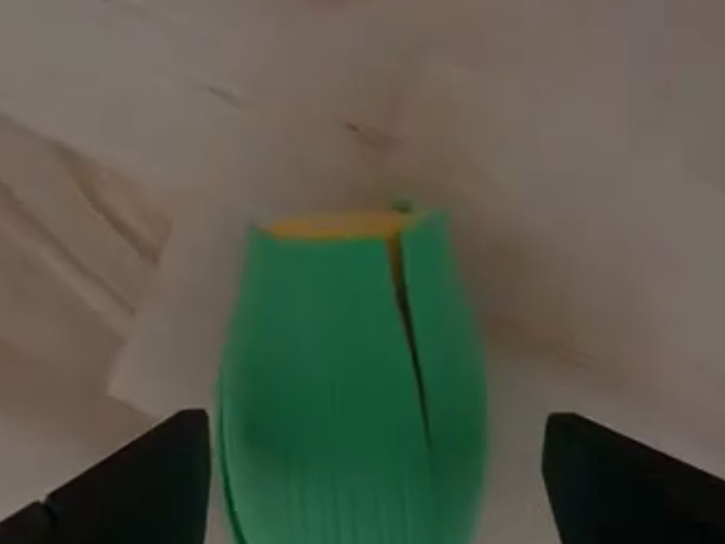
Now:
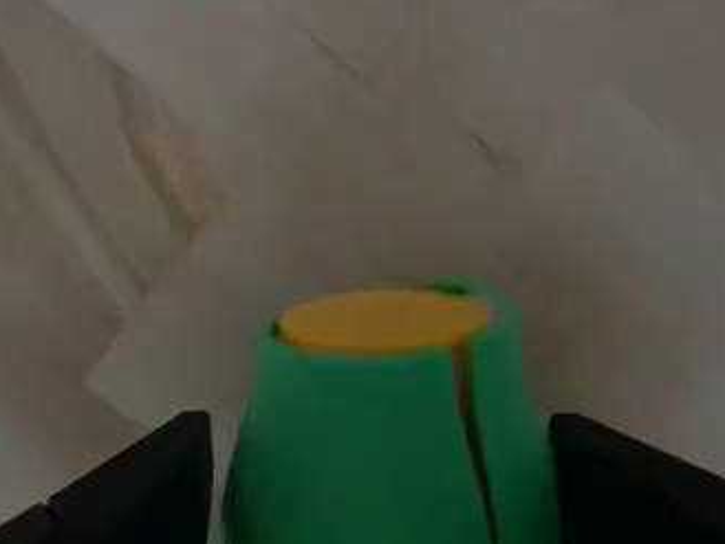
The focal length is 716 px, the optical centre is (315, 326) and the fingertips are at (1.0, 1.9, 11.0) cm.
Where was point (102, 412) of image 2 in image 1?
[119, 410]
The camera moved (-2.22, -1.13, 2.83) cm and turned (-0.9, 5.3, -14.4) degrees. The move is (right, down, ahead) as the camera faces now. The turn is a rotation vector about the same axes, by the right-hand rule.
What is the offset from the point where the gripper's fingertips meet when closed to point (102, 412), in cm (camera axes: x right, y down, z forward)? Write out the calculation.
Same point in image 1: (119, 410)
Lens distortion: small
Without the rotation = (119, 410) rotated by (0.9, -5.3, 14.4) degrees = (33, 340)
Parallax in y = 340 - 412 = -72 px
Pixels from centre = 340 - 326 = 14 px
Depth = (focal length * move down - pixels from centre * move ahead) / parallax = (716 * (-1.13) - 14 * 2.83) / (-72) = (-809.08 - 39.62) / (-72) = -848.7 / (-72) = 11.8 cm
Right of the camera = (x - centre x) * depth / focal length = (102 - 315) * 11.8 / 716 = -3.5 cm
Down from the camera = (y - centre y) * depth / focal length = (412 - 326) * 11.8 / 716 = 1.4 cm
Offset = (right, down, depth) - fingertips = (-3.5, 1.4, 11.8) - (1.0, 1.9, 11.0) = (-4.5, -0.5, 0.8) cm
If I closed now, would that point be between the fingertips? maybe
